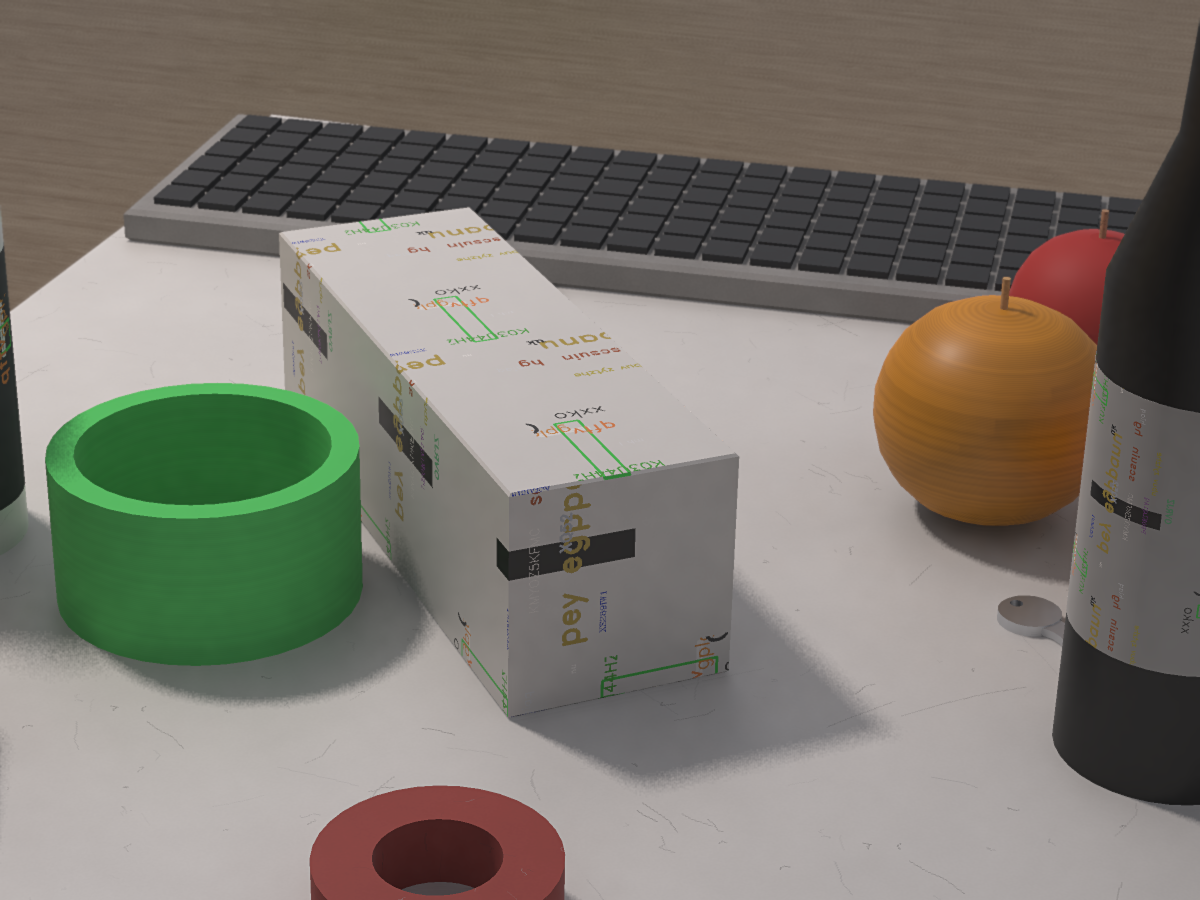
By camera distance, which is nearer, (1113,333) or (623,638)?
(1113,333)

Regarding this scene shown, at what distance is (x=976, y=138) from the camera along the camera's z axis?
3094 mm

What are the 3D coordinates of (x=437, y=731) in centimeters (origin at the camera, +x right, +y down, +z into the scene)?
(-4.5, 7.8, 69.8)

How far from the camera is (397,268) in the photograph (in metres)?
0.82

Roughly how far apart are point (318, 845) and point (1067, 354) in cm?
30.0

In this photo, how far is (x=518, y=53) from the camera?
3374 mm

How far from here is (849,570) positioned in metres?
0.79

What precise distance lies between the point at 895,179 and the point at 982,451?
0.31 meters

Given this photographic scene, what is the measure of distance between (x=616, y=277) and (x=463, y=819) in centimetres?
39.4

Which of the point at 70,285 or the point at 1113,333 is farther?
the point at 70,285

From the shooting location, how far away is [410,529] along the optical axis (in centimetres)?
76.1

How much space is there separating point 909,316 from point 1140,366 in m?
0.34

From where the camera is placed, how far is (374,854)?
2.018 ft

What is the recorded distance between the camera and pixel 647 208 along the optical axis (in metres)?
1.03

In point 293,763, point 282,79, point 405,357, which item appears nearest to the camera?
point 293,763

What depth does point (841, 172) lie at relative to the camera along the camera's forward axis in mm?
1070

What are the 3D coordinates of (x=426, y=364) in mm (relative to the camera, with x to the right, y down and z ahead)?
(-52, -25, 749)
